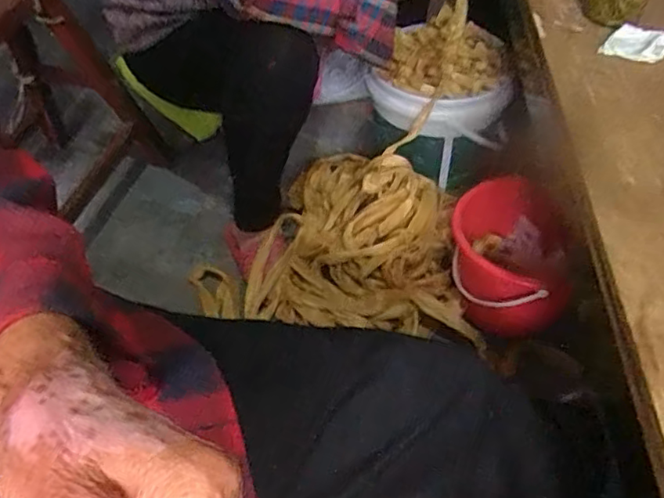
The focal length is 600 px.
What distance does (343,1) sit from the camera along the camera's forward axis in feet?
2.629

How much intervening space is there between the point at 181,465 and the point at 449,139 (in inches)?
38.93

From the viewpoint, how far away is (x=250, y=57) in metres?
0.890

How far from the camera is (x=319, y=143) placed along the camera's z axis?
4.570ft

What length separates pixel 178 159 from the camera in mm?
1287

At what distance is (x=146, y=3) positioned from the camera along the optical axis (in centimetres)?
93.9

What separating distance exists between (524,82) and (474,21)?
142 mm

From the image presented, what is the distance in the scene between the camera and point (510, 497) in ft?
1.934

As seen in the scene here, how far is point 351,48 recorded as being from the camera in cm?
84.7

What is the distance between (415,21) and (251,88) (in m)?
0.452

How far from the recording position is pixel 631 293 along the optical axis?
455 millimetres

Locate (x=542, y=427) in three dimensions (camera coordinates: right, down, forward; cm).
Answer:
(21.0, 17.9, 59.6)

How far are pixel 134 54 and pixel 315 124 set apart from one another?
493mm

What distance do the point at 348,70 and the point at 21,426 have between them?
117.7cm

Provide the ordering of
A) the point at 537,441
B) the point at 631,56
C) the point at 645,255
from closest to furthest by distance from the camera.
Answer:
the point at 645,255, the point at 537,441, the point at 631,56

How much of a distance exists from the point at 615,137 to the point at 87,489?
0.592 m

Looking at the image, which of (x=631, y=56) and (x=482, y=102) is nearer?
(x=631, y=56)

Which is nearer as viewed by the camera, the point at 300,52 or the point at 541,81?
the point at 300,52

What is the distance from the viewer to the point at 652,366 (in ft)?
1.368

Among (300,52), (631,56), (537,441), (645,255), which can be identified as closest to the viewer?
(645,255)

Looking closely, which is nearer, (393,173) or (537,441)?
(537,441)

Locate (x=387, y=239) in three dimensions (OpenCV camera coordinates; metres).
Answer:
(0.093, -0.016, 1.004)

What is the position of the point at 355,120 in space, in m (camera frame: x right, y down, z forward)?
(0.056, -0.309, 1.438)
